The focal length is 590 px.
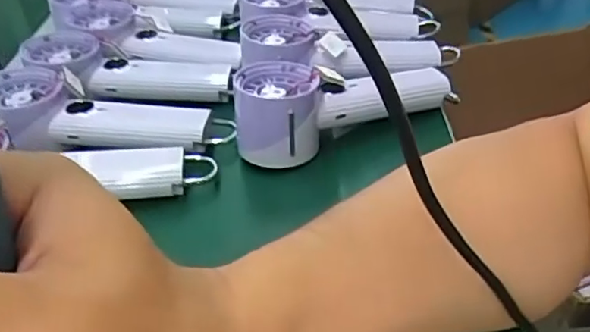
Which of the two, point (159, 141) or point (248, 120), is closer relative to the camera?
point (248, 120)

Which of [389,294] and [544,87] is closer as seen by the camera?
[389,294]

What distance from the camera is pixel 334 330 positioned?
218 millimetres

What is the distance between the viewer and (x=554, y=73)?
129.2 centimetres

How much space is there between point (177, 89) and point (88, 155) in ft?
0.423

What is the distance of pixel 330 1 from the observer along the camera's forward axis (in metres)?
0.159

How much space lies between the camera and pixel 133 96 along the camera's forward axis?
538 mm

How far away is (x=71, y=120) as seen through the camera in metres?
0.472

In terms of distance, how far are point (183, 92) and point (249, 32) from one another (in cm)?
8.4

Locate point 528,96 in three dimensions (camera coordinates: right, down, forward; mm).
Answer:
(543, -162, 1316)

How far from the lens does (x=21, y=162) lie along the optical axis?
0.554 feet

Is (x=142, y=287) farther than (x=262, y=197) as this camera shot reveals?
No

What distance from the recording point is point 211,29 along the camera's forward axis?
0.632 metres

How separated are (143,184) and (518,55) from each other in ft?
3.410

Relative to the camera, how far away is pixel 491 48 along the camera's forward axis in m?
1.209

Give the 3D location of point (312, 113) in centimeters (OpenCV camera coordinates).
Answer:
(1.4, -3.9, 43.3)

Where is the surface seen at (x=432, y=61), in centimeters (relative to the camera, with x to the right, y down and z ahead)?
(12.3, -9.3, 51.3)

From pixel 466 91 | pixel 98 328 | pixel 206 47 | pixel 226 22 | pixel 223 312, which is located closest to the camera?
pixel 98 328

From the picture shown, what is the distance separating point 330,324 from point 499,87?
3.862 feet

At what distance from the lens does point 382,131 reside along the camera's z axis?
0.473 metres

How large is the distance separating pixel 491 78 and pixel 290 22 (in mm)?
849

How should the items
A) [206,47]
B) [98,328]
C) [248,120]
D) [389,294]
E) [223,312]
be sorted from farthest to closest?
[206,47], [248,120], [389,294], [223,312], [98,328]

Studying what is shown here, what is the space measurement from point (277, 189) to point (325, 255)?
0.769 feet
